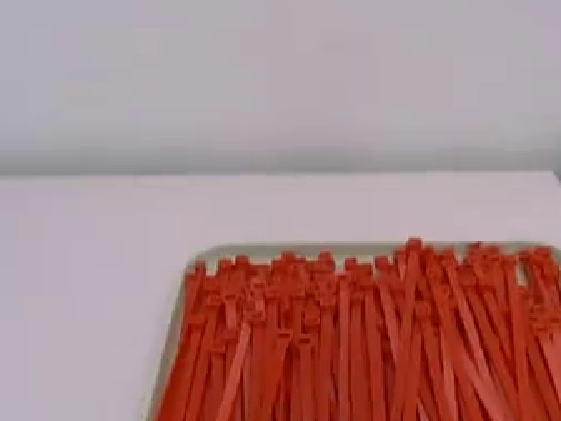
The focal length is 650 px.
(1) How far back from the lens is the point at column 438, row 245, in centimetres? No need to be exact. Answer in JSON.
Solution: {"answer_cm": 44}
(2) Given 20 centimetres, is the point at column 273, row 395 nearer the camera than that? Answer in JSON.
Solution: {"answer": false}
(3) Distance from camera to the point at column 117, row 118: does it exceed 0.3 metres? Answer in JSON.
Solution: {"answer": true}
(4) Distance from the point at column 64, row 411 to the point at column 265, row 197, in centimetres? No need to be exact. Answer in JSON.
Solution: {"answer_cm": 24}
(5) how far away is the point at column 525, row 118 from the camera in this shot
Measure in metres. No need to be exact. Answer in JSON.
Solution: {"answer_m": 0.56}
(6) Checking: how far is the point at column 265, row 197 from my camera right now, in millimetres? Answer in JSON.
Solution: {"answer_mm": 527}
